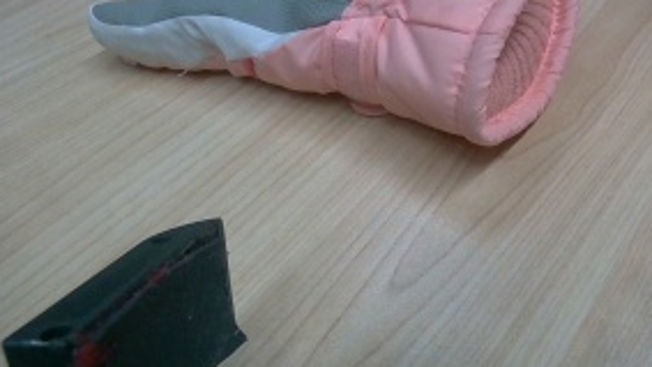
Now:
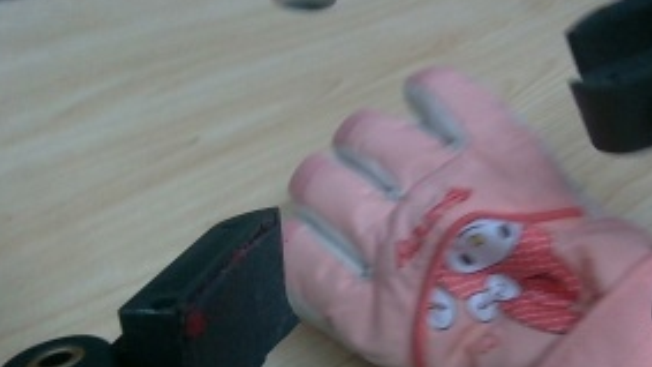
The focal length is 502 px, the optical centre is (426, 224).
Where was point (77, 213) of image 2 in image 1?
out of view
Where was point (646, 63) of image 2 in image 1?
out of view
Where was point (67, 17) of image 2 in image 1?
out of view
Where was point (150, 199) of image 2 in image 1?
out of view
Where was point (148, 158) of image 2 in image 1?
out of view
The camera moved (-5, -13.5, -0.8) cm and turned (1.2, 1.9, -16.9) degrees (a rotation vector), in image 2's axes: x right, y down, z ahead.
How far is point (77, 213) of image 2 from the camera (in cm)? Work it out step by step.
In image 1: out of view, so can't triangulate
Depth by eye ≈ 23.6 cm
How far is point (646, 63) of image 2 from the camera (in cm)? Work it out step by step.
In image 1: out of view, so can't triangulate
Depth by eye ≈ 12.0 cm
